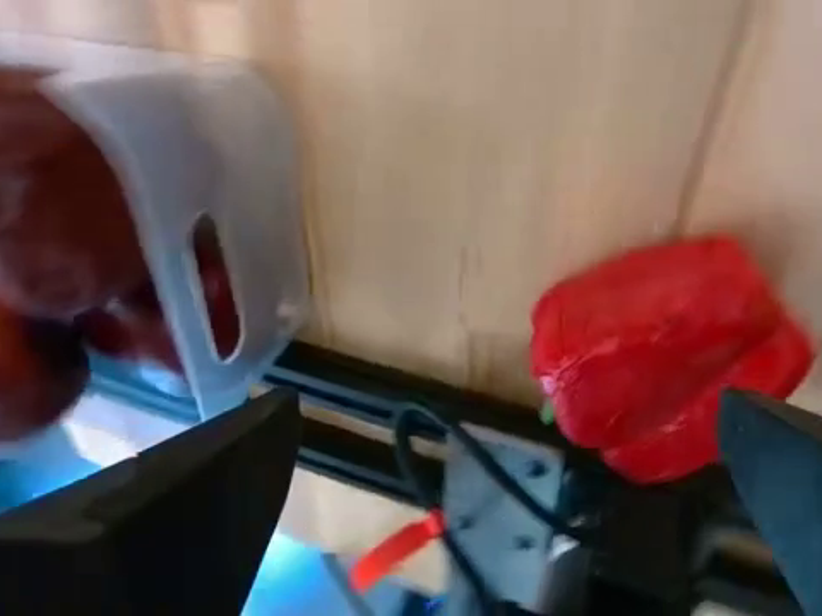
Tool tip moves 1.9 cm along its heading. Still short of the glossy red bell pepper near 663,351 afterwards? Yes.
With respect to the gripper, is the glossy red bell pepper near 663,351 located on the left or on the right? Right!
